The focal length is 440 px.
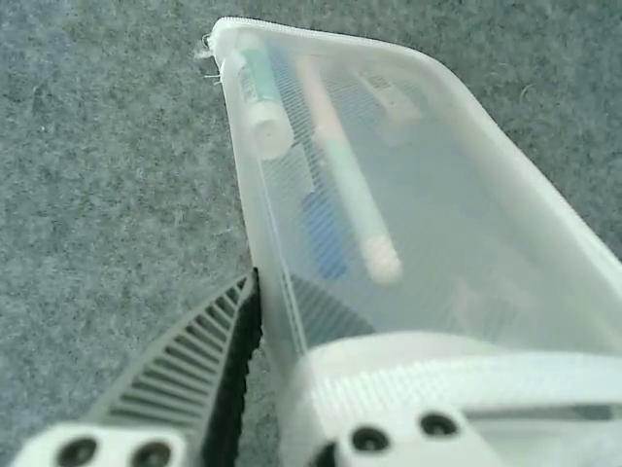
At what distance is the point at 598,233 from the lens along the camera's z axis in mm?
334

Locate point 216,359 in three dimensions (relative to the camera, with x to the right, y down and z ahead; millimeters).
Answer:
(-21, 27, 97)

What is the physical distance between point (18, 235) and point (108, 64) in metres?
0.100

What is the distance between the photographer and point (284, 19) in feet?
0.847

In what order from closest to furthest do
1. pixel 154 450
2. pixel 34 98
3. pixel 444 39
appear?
pixel 154 450
pixel 34 98
pixel 444 39

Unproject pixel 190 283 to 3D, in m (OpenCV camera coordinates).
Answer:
(-0.067, 0.027, 0.245)

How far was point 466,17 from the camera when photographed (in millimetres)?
292

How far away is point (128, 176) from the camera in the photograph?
0.237 meters

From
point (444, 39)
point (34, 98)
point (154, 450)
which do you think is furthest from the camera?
point (444, 39)

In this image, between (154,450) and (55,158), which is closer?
(154,450)

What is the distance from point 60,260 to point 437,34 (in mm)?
264

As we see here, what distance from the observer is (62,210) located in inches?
9.08

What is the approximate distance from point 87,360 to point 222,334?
0.559 ft

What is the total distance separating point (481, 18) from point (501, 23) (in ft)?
0.052

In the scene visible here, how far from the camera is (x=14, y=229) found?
225 millimetres

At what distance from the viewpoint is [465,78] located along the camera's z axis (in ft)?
0.964

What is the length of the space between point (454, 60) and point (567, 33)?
0.320ft

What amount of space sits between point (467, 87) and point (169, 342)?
26.9 centimetres

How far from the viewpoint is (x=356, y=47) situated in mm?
261

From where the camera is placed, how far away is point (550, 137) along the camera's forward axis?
316 mm

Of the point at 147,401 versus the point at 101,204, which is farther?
the point at 101,204

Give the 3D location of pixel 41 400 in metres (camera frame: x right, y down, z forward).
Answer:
(-0.143, 0.088, 0.233)

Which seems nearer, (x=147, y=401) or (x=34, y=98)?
(x=147, y=401)
